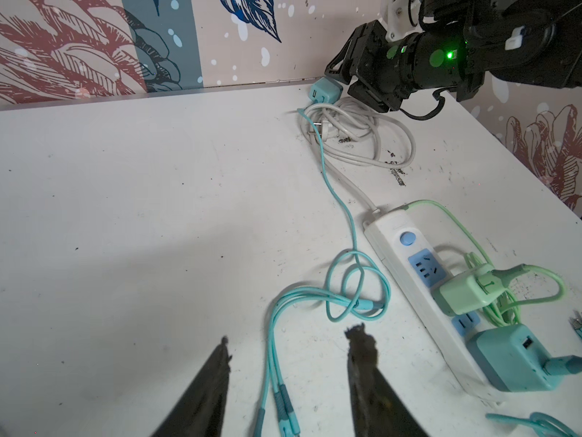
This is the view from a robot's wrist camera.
what's the forward distance to the green adapter at 463,293 from the fingertips along the gripper's axis Answer: about 104 mm
Is the free blue socket at 426,268 within a radius of 570 mm around the gripper fingertips? Return a boolean. Answer: true
Left or right of the claw is the green adapter at 463,293? Answer: right
Would the hand remain short of the white power strip at 398,227 following a 80 mm forward move along its axis? Return a boolean. Answer: true
